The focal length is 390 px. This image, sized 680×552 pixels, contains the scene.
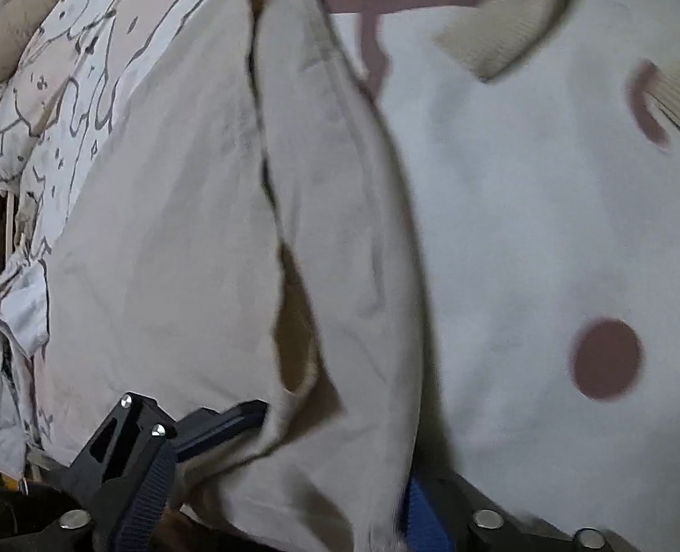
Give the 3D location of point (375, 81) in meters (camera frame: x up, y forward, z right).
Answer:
(0.075, 0.134, 0.016)

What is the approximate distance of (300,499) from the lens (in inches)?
4.99

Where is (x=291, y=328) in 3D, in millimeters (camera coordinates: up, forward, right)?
(-20, 142, -18)

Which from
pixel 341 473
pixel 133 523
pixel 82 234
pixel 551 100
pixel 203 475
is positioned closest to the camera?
pixel 133 523

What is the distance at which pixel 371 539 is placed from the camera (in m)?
0.092

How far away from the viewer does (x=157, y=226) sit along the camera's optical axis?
0.226 meters

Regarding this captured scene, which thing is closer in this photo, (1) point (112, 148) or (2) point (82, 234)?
(1) point (112, 148)

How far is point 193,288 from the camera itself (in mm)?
192

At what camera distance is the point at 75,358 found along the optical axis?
1.170 feet

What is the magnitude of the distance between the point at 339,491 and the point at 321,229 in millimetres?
93

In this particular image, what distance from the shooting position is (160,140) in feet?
0.765

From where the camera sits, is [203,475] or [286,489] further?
[203,475]

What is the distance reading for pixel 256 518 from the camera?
141 millimetres

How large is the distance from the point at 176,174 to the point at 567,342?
0.716ft

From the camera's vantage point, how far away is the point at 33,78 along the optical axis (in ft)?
1.912

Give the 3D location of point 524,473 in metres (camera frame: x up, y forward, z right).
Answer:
(-0.050, 0.086, 0.052)

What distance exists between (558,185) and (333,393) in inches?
3.83

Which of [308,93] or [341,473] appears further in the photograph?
[308,93]

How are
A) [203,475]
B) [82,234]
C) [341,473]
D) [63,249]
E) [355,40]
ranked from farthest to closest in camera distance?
[63,249], [82,234], [203,475], [355,40], [341,473]

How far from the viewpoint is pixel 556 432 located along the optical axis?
0.270ft

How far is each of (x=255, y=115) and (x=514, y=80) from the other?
0.117 meters

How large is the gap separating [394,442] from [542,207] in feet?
0.255

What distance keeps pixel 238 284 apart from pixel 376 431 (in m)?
0.091
